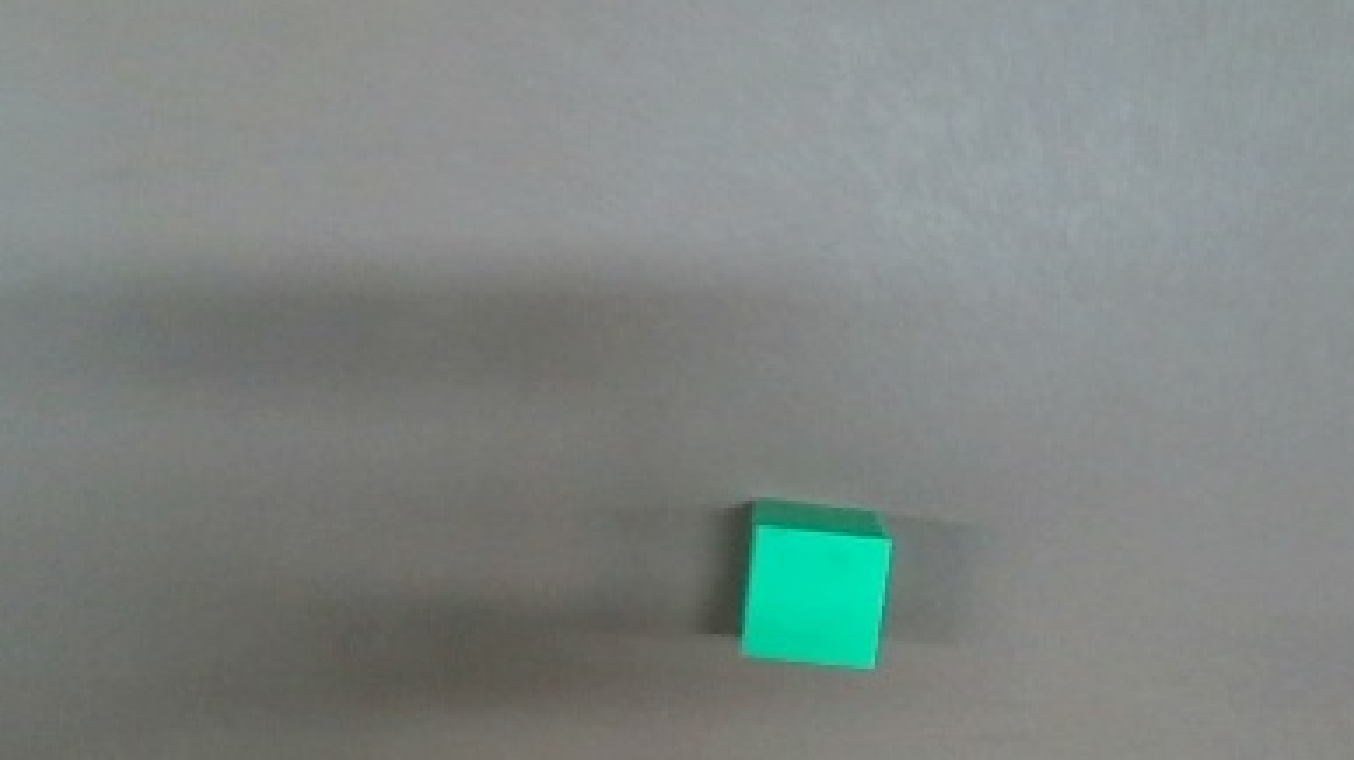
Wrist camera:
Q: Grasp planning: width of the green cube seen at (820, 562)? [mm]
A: Somewhere near 35mm.
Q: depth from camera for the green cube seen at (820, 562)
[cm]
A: 34.5cm from the camera.
